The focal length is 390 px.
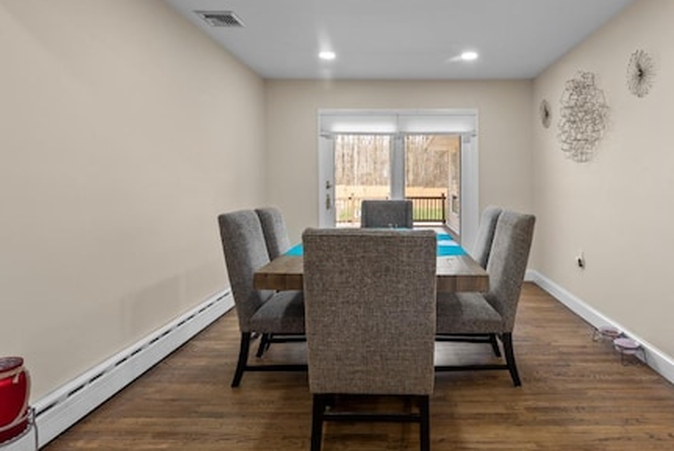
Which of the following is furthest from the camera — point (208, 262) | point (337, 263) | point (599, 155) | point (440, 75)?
point (440, 75)

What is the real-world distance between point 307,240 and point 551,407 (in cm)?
162

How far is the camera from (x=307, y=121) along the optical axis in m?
4.70

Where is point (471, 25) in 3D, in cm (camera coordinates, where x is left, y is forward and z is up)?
(-105, 278, 155)

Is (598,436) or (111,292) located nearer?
(598,436)

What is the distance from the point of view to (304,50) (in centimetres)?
357

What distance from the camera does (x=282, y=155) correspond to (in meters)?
4.81

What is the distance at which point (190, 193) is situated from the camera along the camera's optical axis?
10.6ft

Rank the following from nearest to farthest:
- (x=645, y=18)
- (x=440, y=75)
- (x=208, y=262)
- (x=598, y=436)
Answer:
1. (x=598, y=436)
2. (x=645, y=18)
3. (x=208, y=262)
4. (x=440, y=75)

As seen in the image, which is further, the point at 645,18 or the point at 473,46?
the point at 473,46

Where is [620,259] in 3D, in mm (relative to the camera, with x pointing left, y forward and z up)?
(-2080, 2617, -248)

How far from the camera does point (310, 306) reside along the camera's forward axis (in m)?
1.56

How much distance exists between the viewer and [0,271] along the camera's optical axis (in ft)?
6.06

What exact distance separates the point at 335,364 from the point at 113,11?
2258 millimetres

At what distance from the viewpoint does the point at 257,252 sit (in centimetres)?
253

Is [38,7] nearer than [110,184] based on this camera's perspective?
Yes

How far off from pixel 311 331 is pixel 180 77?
7.61 feet

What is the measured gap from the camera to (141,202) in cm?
266

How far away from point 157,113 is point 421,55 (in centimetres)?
230

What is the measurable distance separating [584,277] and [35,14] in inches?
157

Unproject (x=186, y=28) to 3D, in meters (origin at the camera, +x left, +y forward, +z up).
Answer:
(1.10, 3.06, 1.50)

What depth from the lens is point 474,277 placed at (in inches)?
71.5

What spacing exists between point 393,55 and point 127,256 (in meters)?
2.69
